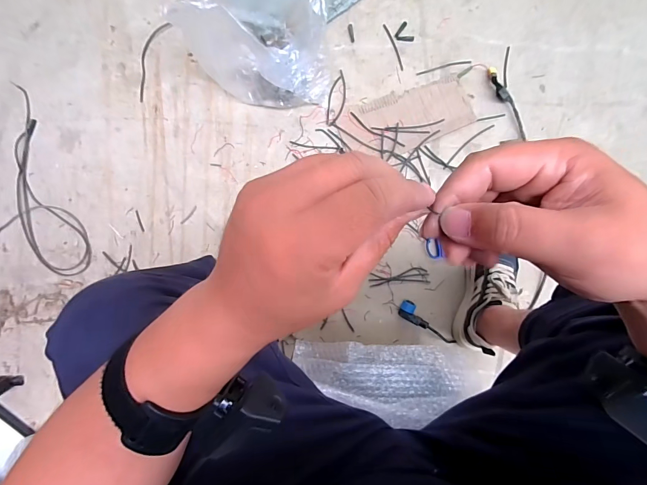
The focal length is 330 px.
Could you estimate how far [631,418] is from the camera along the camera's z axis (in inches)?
7.68

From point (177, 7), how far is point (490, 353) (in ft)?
2.70

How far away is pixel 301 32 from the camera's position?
673mm

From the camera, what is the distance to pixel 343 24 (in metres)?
0.76

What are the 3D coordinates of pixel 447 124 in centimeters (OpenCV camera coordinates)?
(28.2, -26.6, 73.7)

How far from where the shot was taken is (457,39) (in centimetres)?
75.2

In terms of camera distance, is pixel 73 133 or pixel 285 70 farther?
pixel 73 133

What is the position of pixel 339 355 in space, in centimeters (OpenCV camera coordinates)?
(2.8, 19.3, 55.1)

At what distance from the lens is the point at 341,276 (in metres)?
0.15

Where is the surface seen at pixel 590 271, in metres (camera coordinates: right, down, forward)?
(0.113, 0.013, 0.133)

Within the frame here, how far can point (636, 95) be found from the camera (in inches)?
29.05

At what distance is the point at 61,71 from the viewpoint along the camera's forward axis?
2.560ft

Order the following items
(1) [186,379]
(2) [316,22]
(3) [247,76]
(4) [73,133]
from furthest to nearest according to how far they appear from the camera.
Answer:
(4) [73,133] → (3) [247,76] → (2) [316,22] → (1) [186,379]

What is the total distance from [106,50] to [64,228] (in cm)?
42.5

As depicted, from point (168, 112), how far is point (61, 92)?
0.823 ft

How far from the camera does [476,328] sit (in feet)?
2.10

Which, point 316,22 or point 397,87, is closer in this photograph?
point 316,22

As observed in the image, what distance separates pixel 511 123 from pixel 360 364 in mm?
633

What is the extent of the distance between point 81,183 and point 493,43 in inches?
39.63

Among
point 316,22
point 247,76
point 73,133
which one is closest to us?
point 316,22

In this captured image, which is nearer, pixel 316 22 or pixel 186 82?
pixel 316 22

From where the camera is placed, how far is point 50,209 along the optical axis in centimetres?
78.2

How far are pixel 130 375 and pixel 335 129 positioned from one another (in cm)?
67.5
